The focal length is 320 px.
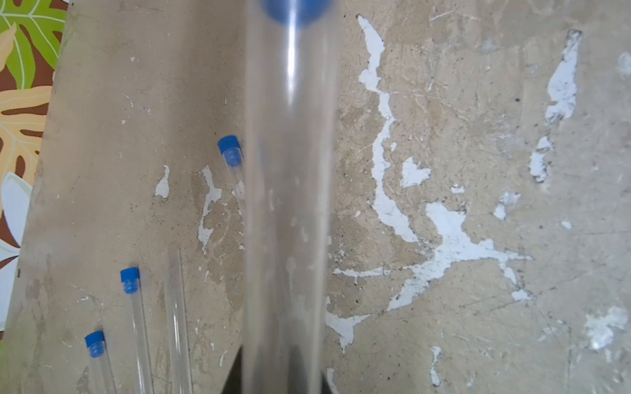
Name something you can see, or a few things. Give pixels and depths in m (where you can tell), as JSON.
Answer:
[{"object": "unstoppered tube", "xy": [179, 347], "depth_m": 0.256}, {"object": "clear test tube", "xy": [289, 200]}]

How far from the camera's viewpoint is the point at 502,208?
16.9 cm

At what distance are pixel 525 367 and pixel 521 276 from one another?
0.04 metres

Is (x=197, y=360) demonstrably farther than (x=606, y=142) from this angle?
Yes

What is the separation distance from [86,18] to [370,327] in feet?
1.74

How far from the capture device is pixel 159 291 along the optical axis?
0.904ft

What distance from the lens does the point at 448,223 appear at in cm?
17.9

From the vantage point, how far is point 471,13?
18.4 cm

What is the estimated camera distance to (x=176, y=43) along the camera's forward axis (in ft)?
1.00

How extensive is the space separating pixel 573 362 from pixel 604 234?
0.174ft

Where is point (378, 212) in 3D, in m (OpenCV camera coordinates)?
(0.036, 0.008, 0.196)

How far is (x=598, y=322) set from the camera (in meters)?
0.15

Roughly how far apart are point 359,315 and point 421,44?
15.5cm

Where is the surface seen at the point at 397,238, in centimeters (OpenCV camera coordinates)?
(4.5, 2.2, 19.0)

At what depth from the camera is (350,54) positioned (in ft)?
0.70

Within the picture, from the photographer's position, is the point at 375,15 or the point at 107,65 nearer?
the point at 375,15

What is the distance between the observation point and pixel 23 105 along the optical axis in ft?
1.41

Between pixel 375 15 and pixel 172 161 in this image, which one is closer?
pixel 375 15
